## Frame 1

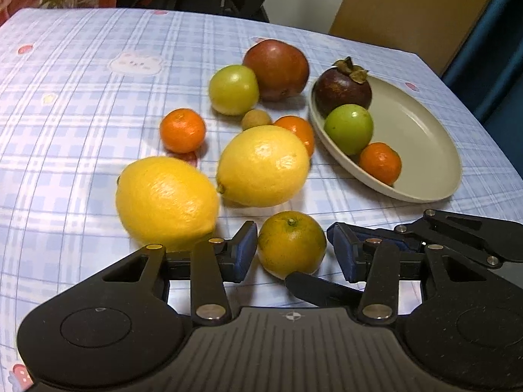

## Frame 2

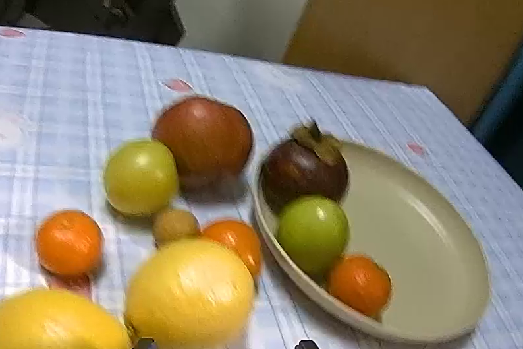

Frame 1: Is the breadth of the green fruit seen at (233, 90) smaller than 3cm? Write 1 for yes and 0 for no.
0
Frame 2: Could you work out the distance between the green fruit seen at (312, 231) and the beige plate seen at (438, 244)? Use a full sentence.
The distance of the green fruit seen at (312, 231) from the beige plate seen at (438, 244) is about 15.6cm.
